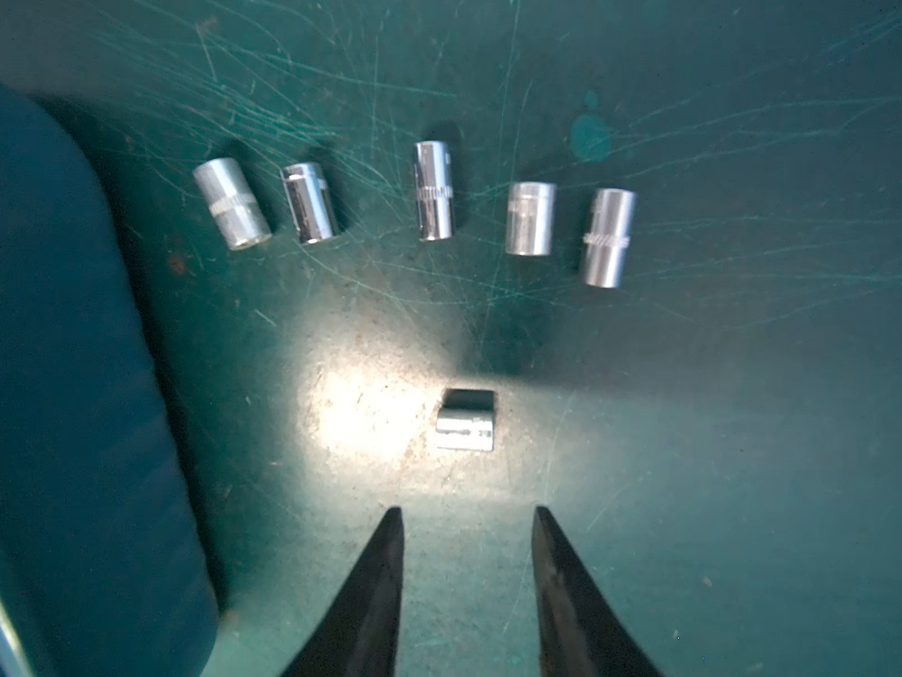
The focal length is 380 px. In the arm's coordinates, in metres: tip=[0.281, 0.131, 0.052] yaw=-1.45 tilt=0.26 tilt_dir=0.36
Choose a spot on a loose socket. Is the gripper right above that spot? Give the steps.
Loose socket: pixel (467, 430)
Spot straight below the gripper: (466, 452)
Gap right in the picture ≈ 0.001 m
Gap up in the picture ≈ 0.014 m
Picture right, in the arm's axes = (cos(yaw), sin(yaw)) = (cos(-1.45), sin(-1.45)) = (0.121, -0.993)
Picture up, in the arm's axes = (-sin(yaw), cos(yaw)) = (0.993, 0.121)
Move = gap right × picture right + gap up × picture up = 0.001 × (0.121, -0.993) + 0.014 × (0.993, 0.121) = (0.014, 0.001) m
New position = tip + move = (0.281, 0.131) + (0.014, 0.001) = (0.295, 0.132) m
Length of the move = √(0.014² + 0.001²) = 0.014 m
Lined up (within 0.02 m)? 0.014 < 0.02, so yes
